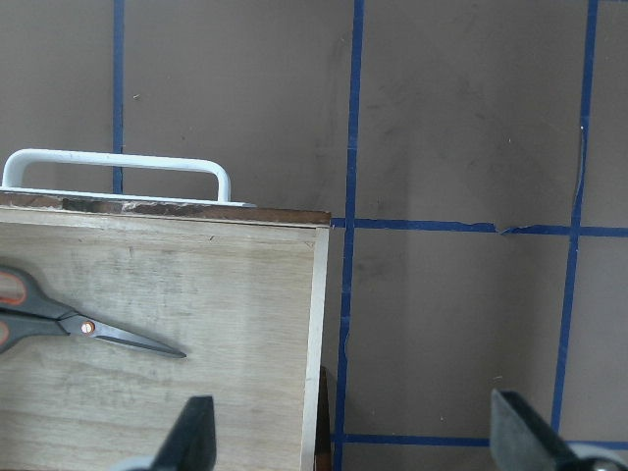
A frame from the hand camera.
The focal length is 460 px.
Give the depth of the scissors relative to the camera. [cm] Answer in a sentence.
=> The range from the camera to the scissors is 35.9 cm.
By how much, and which way, is the white handle off to the side of the gripper, in cm? Answer in a sentence.
=> Seen from the wrist camera, the white handle is offset from the fingertips by 22.9 cm to the left.
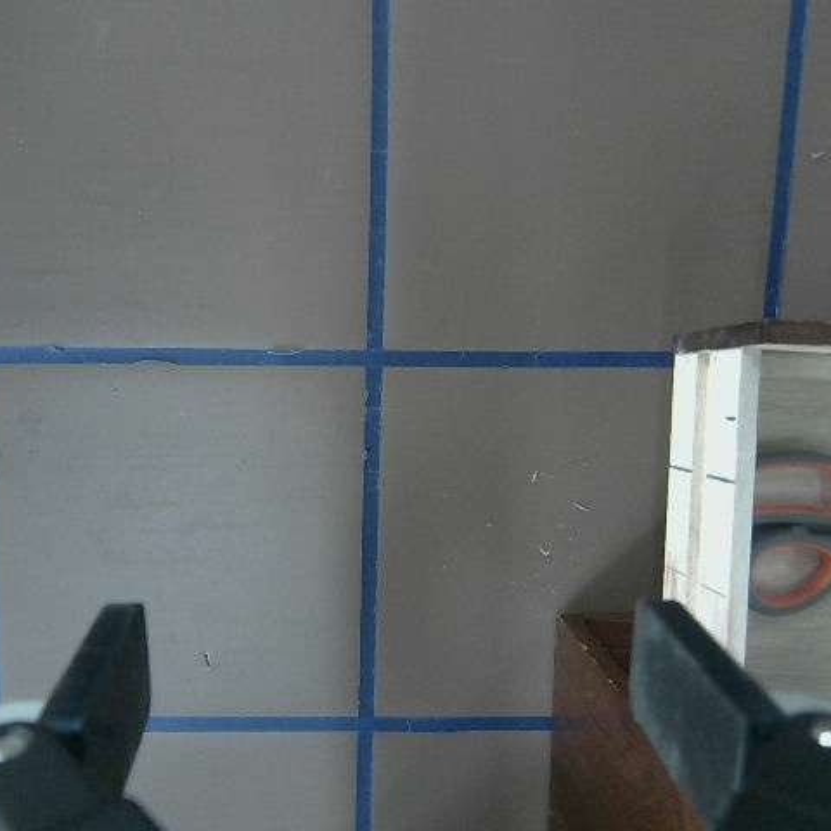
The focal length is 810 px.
Give the depth of the scissors relative to the camera. [cm] Answer in a sentence.
=> The range from the camera to the scissors is 38.1 cm.
By how much, and which way, is the scissors off to the side of the gripper, in cm? Answer in a sentence.
=> Seen from the wrist camera, the scissors is offset from the fingertips by 21.0 cm to the right.
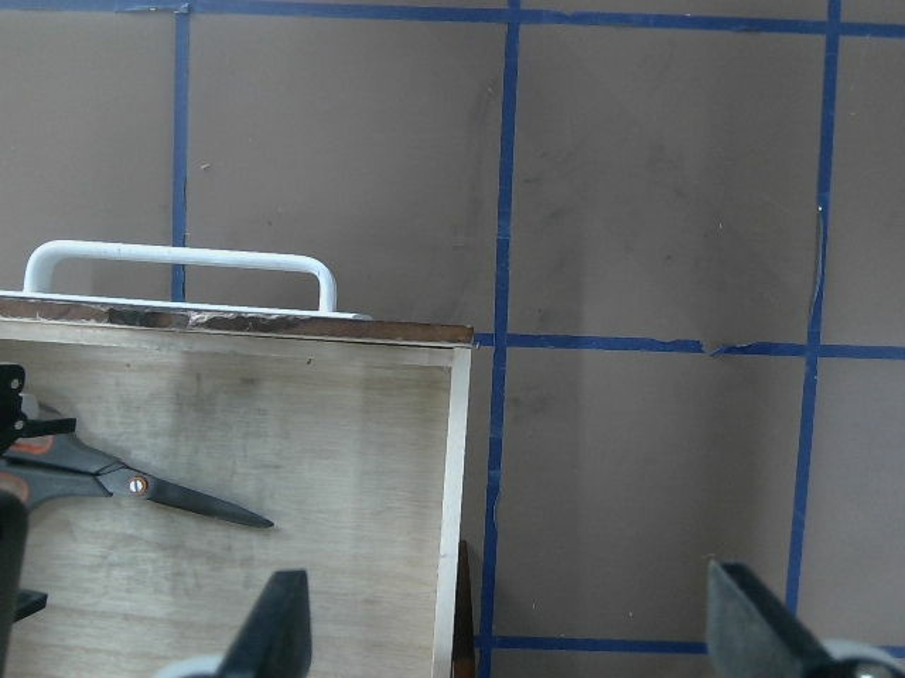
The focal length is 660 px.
Give the depth of the scissors @ [45, 466] relative to the camera. [cm] Answer in a sentence.
=> The range from the camera to the scissors @ [45, 466] is 37.3 cm.
By how much, and which way, is the white handle @ [51, 253] off to the side of the gripper, in cm? Answer in a sentence.
=> Seen from the wrist camera, the white handle @ [51, 253] is offset from the fingertips by 22.9 cm to the left.
